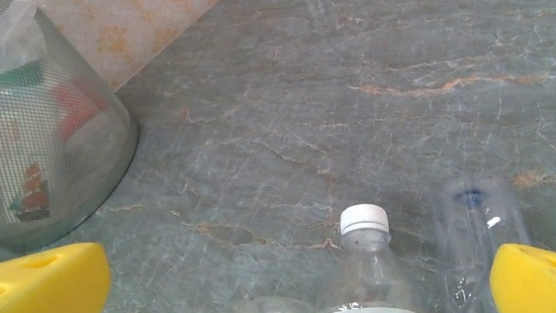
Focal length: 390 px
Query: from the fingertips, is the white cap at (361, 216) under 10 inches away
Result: yes
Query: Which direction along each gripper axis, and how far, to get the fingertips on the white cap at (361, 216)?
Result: right by 1.6 inches, down by 3.8 inches and forward by 5.1 inches
